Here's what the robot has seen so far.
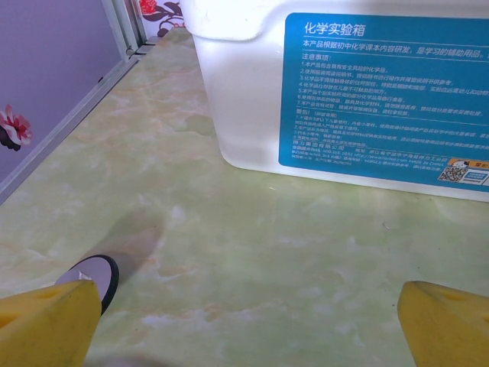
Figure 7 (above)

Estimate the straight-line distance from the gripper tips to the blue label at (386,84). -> 0.117 m
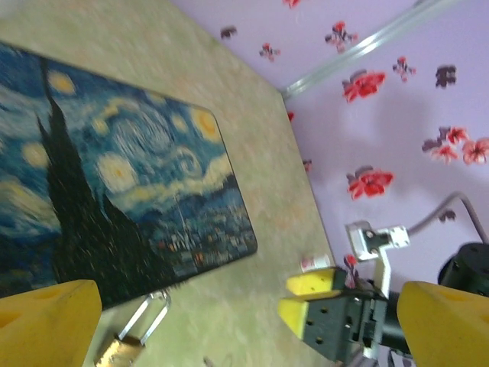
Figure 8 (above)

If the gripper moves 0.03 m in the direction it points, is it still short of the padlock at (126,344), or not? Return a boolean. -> true
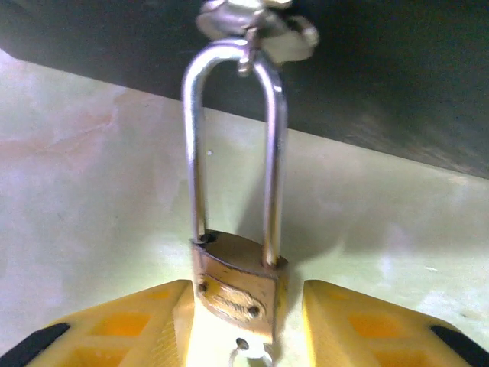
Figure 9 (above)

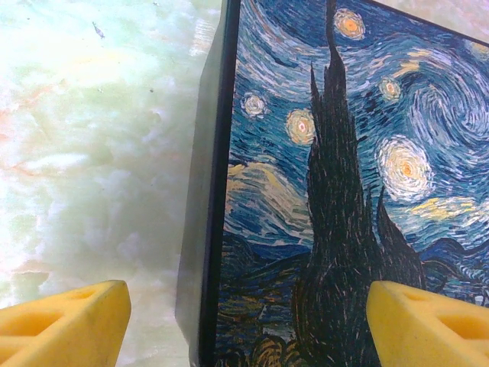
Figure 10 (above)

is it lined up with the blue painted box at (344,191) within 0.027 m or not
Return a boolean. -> false
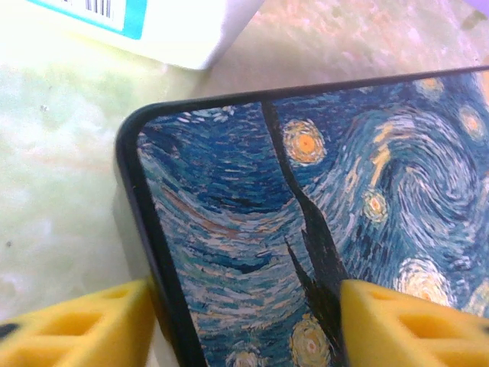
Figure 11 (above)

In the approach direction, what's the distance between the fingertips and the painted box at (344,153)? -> 0.047 m
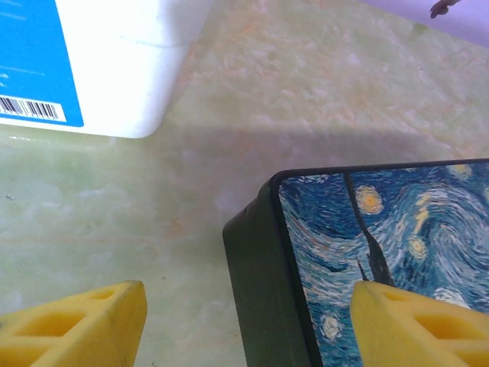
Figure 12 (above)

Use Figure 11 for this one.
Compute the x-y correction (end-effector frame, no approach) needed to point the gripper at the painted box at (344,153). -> right 0.040 m and up 0.022 m
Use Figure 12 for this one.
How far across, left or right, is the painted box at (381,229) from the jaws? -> right 0.070 m
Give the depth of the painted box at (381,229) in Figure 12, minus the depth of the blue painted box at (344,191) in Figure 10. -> 0.036 m
